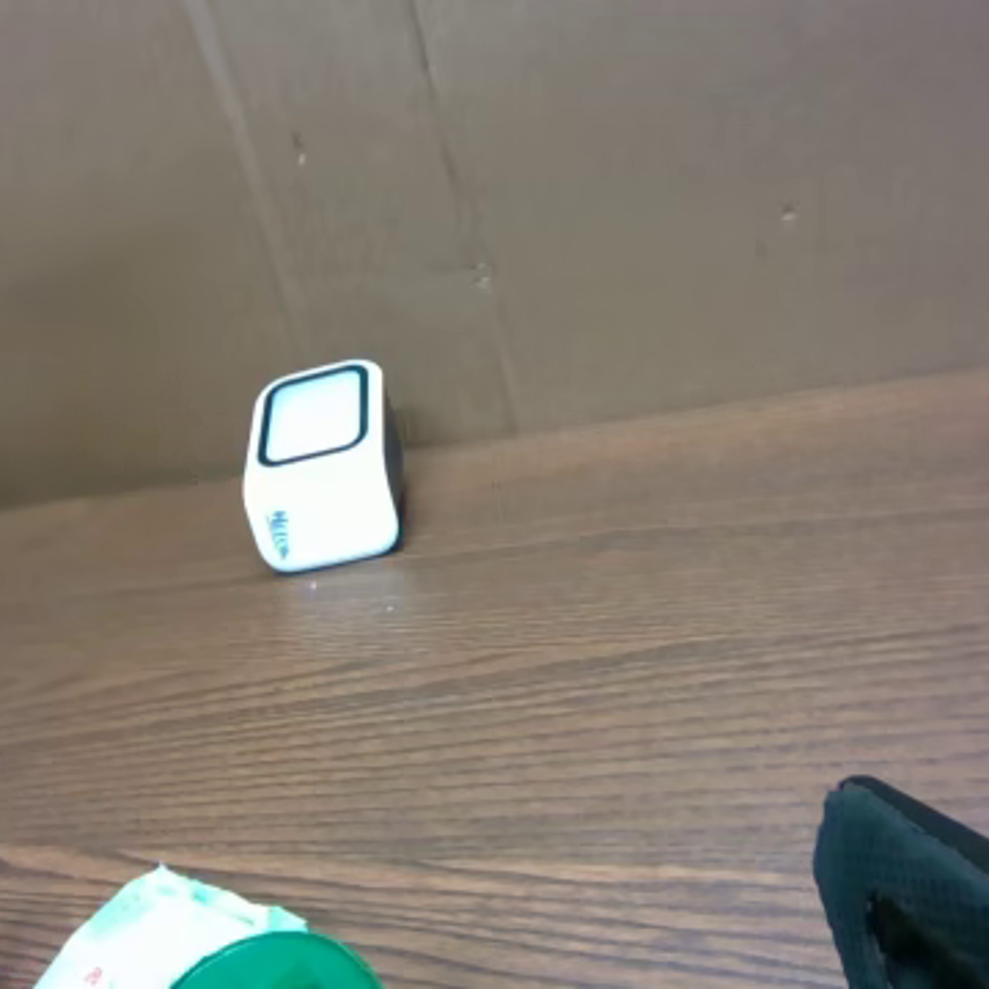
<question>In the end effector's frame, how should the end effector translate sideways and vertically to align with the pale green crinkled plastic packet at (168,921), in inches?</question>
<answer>2.9 inches to the left / 6.9 inches down</answer>
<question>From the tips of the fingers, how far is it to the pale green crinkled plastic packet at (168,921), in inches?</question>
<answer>Approx. 9.1 inches</answer>
